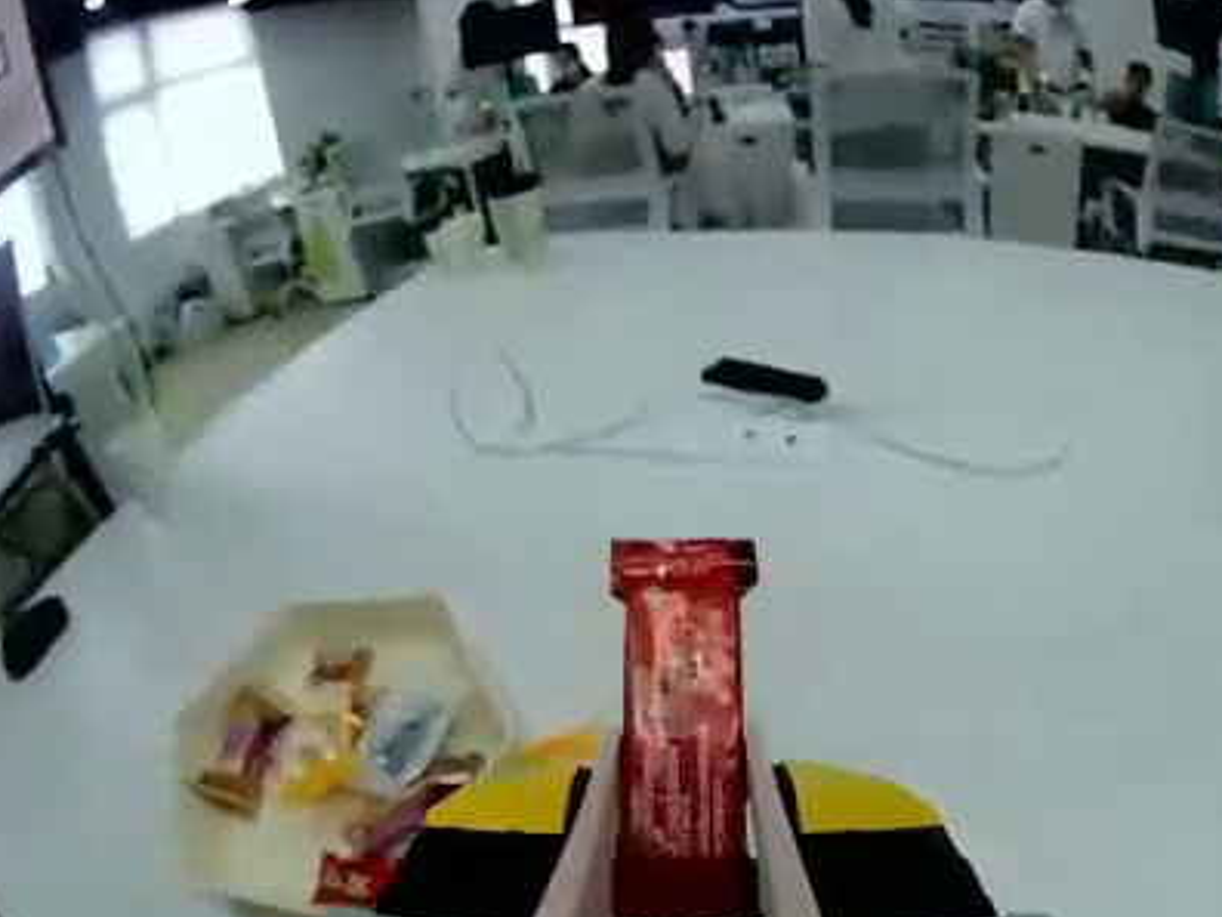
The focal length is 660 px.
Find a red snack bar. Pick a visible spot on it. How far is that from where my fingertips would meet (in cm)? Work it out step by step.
Where the fingertips would meet: at (736, 732), depth ≈ 12.8 cm
Red snack bar: at (683, 754), depth ≈ 12.2 cm
Forward = object depth − fingertip depth = 12.2 − 12.8 = -0.6 cm
Right of the fingertips ≈ -1.1 cm
Down from the fingertips ≈ 0.2 cm
Total distance = √(forward² + right² + down²) = √((-0.6)² + (-1.1)² + 0.2²) = 1.3 cm
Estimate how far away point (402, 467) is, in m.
0.538
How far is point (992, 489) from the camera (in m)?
0.424
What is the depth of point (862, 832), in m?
0.080
